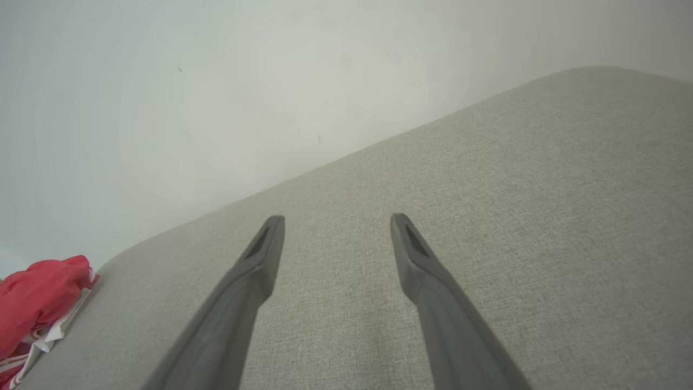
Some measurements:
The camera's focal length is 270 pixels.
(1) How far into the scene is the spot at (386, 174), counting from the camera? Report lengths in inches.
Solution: Looks like 13.0in.
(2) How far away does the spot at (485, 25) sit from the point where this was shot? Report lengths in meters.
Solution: The spot at (485, 25) sits about 0.470m away.
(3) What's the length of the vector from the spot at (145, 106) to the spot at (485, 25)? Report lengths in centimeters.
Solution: 70.6cm
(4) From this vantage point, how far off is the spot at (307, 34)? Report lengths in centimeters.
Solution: It's about 48.6cm away.
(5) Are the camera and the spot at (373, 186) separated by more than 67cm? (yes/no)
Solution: No.
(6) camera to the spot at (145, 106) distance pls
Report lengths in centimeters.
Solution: It's 56.3cm away.
